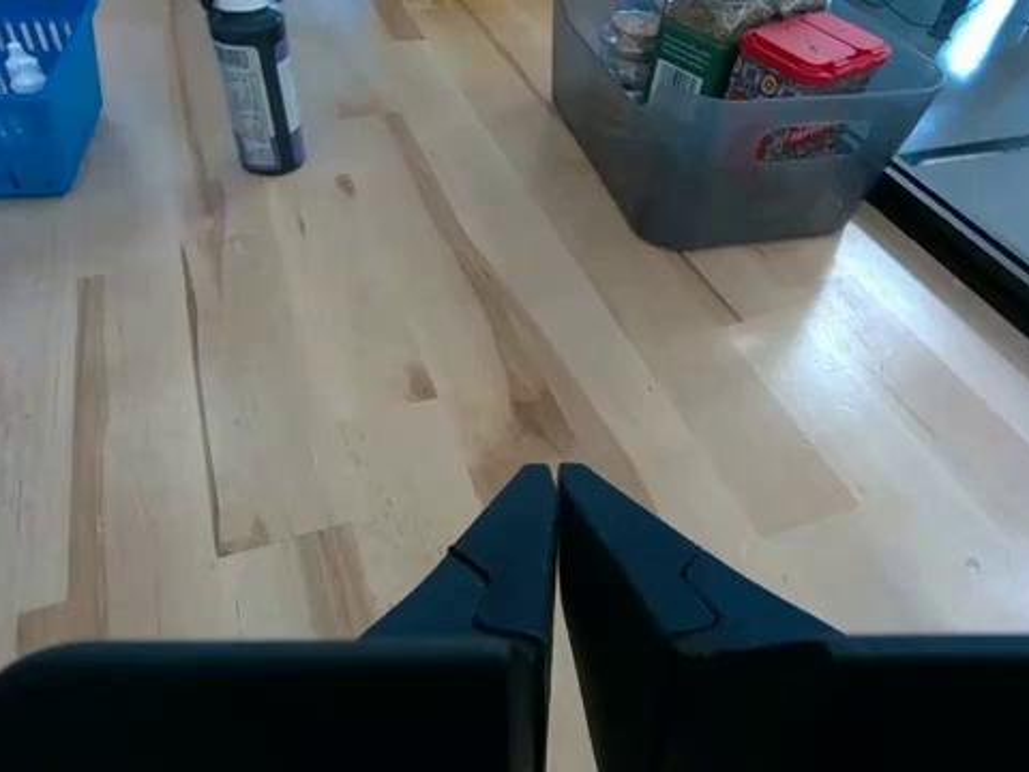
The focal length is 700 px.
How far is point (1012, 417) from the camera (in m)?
0.29
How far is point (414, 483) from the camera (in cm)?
24.8
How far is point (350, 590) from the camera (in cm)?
22.0
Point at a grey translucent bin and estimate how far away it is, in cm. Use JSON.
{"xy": [704, 196], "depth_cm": 32.3}
